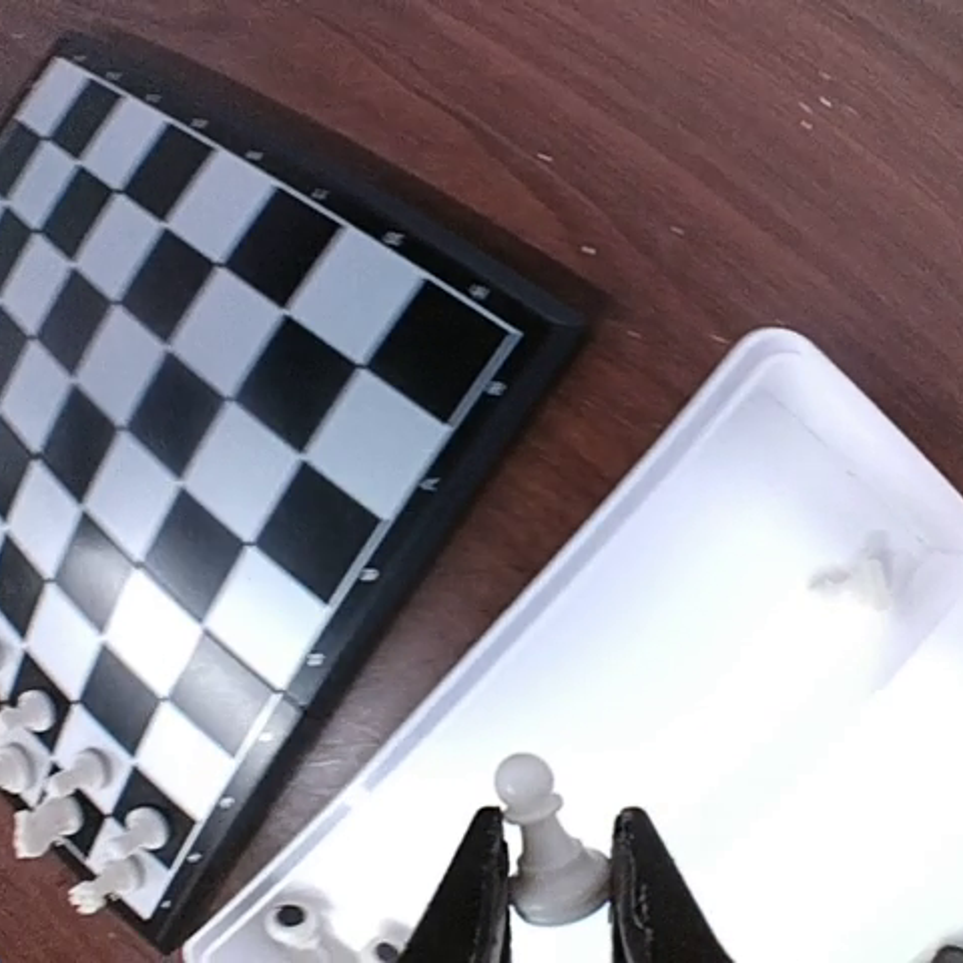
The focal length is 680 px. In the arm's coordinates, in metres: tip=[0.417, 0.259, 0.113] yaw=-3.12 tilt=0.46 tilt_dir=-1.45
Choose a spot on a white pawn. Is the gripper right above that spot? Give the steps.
White pawn: at (560, 883)
Where the gripper would land: (560, 840)
Offset right in the image ≈ 0.001 m
Offset up in the image ≈ 0.000 m
Image right, in the arm's axes = (cos(yaw), sin(yaw)) = (cos(-3.12), sin(-3.12)) = (-1.000, -0.022)
Image up, in the arm's axes = (-sin(yaw), cos(yaw)) = (0.022, -1.000)
Move = offset right · image right + offset up · image up = 0.001 · (-1.000, -0.022) + 0.000 · (0.022, -1.000) = (-0.001, 0.000) m
New position = tip + move = (0.417, 0.259) + (-0.001, 0.000) = (0.416, 0.259) m
Length of the move = √((-0.001)² + 0.000²) = 0.001 m
Lined up (within 0.02 m)? 0.001 < 0.02, so yes
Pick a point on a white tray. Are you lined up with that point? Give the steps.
White tray: at (867, 783)
Where the gripper would land: (560, 840)
Offset right in the image ≈ 0.092 m
Offset up in the image ≈ -0.040 m (measured parallel to the ground, though from here the point appears above the landing spot)
Image right, in the arm's axes = (cos(yaw), sin(yaw)) = (cos(-3.12), sin(-3.12)) = (-1.000, -0.022)
Image up, in the arm's axes = (-sin(yaw), cos(yaw)) = (0.022, -1.000)
Move = offset right · image right + offset up · image up = 0.092 · (-1.000, -0.022) + (-0.040) · (0.022, -1.000) = (-0.093, 0.038) m
New position = tip + move = (0.417, 0.259) + (-0.093, 0.038) = (0.324, 0.297) m
Length of the move = √((-0.093)² + 0.038²) = 0.100 m
Lined up (within 0.02 m)? 0.100 ≥ 0.02, so no
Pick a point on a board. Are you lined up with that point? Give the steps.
Board: at (211, 386)
Where the gripper would land: (560, 840)
Offset right in the image ≈ -0.110 m
Offset up in the image ≈ 0.089 m
Image right, in the arm's axes = (cos(yaw), sin(yaw)) = (cos(-3.12), sin(-3.12)) = (-1.000, -0.022)
Image up, in the arm's axes = (-sin(yaw), cos(yaw)) = (0.022, -1.000)
Move = offset right · image right + offset up · image up = -0.110 · (-1.000, -0.022) + 0.089 · (0.022, -1.000) = (0.112, -0.087) m
New position = tip + move = (0.417, 0.259) + (0.112, -0.087) = (0.529, 0.172) m
Length of the move = √(0.112² + (-0.087)²) = 0.142 m
Lined up (within 0.02 m)? 0.142 ≥ 0.02, so no
